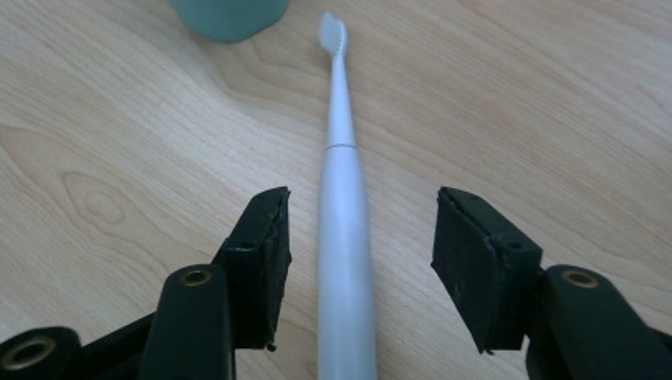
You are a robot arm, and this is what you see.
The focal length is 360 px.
**Is the surface at (427,232) at less than 10 cm from the camera?**
nope

**Estimate how far from the lens the surface at (237,45) is. In centimeters, please. Number only.**
21.6

**depth from camera for the surface at (214,283)
In centimeters, please. Number only.**
6.7

**The surface at (189,17) and the surface at (214,283): distance, in centimeters? Number only.**
18.8

**closer to camera: the surface at (67,58) or the surface at (10,364)?**
surface at (10,364)

**Depth reading at the surface at (189,17), in centimeters? Number only.**
20.2

**Give me the range from the camera to the surface at (464,243). In centimeters, please. Number only.**
8.4

**How far would I have to move to get from the surface at (10,364) to the surface at (237,45) in a straight line, in centimeters? Number only.**
20.1

